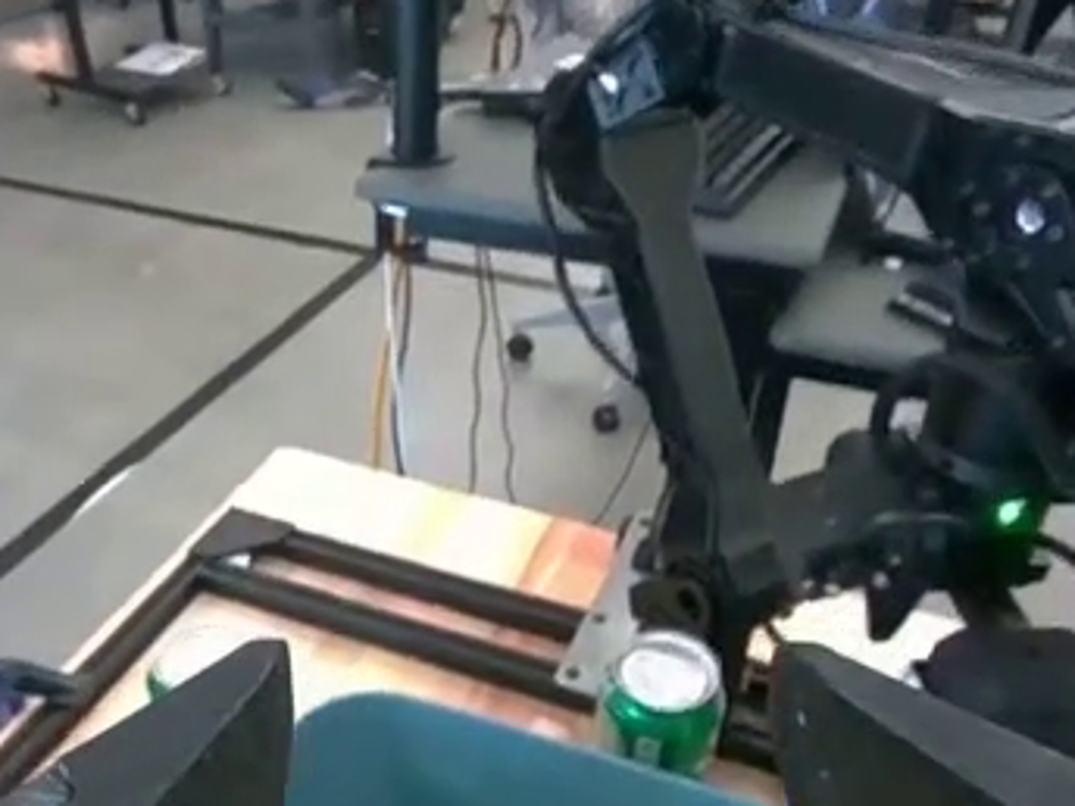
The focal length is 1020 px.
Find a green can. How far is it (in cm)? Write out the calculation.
Pixel: (660, 713)
Endpoints: (603, 684), (724, 714)
Apparent size = √((724 − 603)² + (714 − 684)²) = 125 px
Actual size ≈ 6.3 cm
Depth = focal length × actual size ÷ apparent size = 1020 × 6.3 ÷ 125 = 51.4 cm
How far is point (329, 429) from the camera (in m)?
2.427
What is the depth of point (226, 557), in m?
0.763
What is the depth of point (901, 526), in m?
0.422
